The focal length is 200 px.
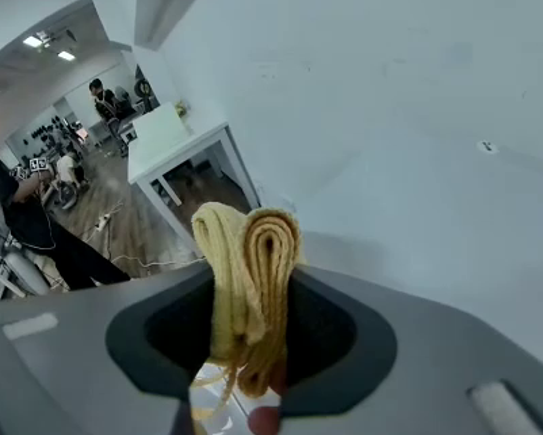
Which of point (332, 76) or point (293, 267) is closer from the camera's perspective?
point (293, 267)

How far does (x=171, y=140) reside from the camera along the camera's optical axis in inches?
38.67

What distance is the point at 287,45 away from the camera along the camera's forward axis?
14.29 inches

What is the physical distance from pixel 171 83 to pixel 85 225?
2506 millimetres

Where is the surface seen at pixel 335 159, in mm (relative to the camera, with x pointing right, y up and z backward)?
(174, 152, -526)

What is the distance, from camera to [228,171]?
1.71 metres

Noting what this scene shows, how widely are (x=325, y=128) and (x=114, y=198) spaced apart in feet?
10.81

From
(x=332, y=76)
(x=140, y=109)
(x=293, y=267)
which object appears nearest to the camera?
(x=293, y=267)

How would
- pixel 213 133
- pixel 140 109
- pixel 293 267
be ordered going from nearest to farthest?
pixel 293 267 → pixel 213 133 → pixel 140 109

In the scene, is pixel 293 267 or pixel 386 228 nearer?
pixel 293 267

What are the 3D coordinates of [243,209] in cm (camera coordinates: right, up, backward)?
(-22.5, 6.1, -162.5)

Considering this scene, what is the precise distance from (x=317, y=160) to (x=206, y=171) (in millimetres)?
1791

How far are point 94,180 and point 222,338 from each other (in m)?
5.03

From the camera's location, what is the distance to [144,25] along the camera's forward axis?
2.611 feet

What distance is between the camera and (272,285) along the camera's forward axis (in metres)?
0.09

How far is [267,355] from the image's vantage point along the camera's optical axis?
0.10 meters

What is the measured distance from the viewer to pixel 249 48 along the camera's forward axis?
0.46 metres

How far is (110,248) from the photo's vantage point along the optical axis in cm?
192.3

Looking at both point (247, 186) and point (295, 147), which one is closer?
point (295, 147)

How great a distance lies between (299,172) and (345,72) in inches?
17.00

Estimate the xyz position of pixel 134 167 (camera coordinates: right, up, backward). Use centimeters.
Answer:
(-75.3, 24.6, -96.2)

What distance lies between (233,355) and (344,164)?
1.661ft

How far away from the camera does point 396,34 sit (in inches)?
7.92
